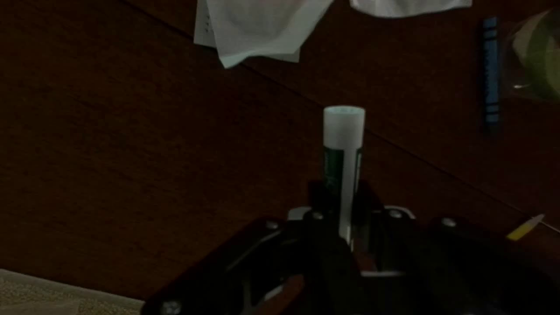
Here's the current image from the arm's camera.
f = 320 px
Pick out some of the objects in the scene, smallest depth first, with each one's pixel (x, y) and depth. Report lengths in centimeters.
1. crumpled white paper: [242, 29]; 18.7 cm
2. white paper: [204, 35]; 18.8 cm
3. clear plastic cup: [530, 58]; 21.6 cm
4. blue crayon: [489, 30]; 22.3 cm

